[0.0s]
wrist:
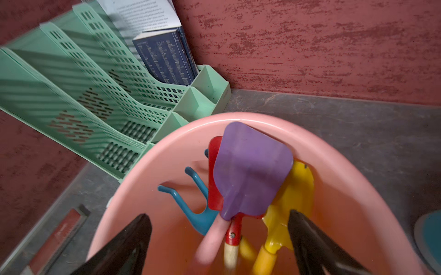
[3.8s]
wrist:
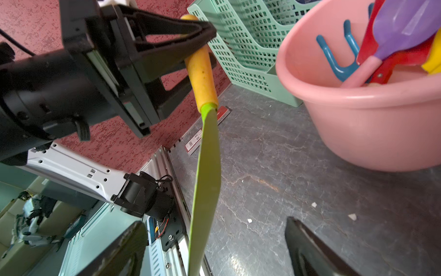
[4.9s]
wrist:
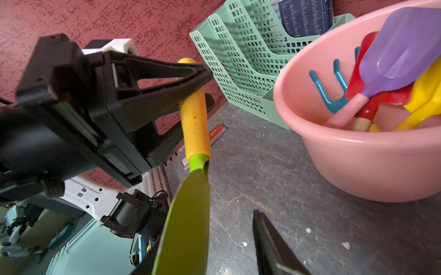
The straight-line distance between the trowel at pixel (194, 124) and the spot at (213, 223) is 0.313 m.
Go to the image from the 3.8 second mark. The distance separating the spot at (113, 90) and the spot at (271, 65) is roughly 0.489 m.
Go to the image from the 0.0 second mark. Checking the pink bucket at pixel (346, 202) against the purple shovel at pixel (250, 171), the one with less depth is the pink bucket.
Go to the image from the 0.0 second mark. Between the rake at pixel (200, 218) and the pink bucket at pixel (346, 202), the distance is 0.153 m.
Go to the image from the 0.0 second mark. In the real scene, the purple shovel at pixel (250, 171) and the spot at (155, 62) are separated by 0.377 m, point to point.
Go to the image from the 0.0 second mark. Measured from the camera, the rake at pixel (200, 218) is 0.196 m away.
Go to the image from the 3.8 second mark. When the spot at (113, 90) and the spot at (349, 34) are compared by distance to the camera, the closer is the spot at (113, 90).
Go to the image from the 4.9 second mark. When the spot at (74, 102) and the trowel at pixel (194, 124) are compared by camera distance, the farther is the trowel at pixel (194, 124).
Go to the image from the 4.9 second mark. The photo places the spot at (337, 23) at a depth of 0.420 m.
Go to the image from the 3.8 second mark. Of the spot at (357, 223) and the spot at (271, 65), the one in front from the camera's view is the spot at (357, 223).
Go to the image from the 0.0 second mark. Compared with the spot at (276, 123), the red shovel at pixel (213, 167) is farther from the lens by 0.039 m.
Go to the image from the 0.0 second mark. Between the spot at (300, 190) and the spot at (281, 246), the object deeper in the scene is the spot at (281, 246).
